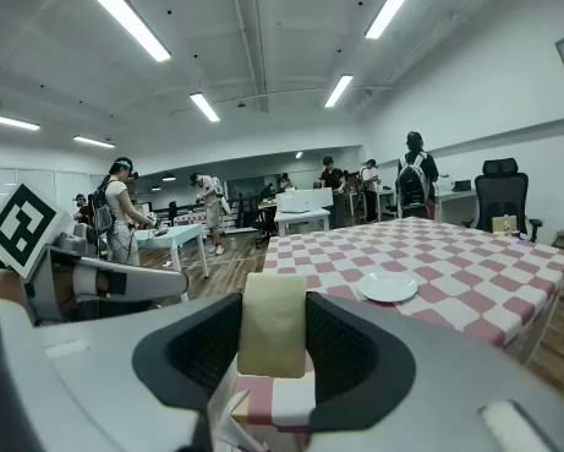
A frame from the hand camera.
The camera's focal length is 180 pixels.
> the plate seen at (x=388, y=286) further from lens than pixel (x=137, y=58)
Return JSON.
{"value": false}
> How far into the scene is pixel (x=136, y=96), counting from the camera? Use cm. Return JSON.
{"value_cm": 283.4}
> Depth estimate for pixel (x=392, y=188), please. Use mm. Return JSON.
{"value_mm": 4090}
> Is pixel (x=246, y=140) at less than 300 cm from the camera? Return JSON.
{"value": false}
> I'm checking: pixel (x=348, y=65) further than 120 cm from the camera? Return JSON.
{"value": true}
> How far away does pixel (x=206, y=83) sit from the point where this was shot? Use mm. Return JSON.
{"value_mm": 3052}
